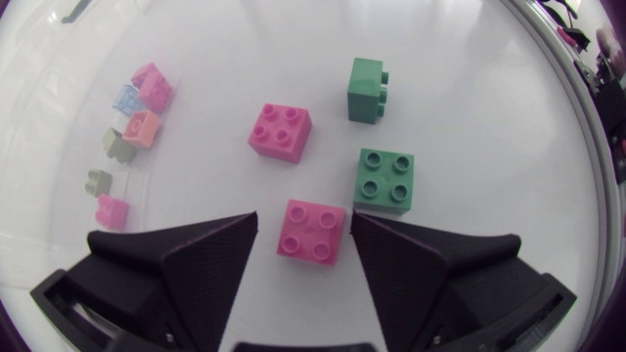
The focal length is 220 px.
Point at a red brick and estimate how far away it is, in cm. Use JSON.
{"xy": [313, 232], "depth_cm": 11.0}
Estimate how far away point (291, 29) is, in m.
0.206
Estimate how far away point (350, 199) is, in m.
0.131
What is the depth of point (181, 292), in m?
0.041
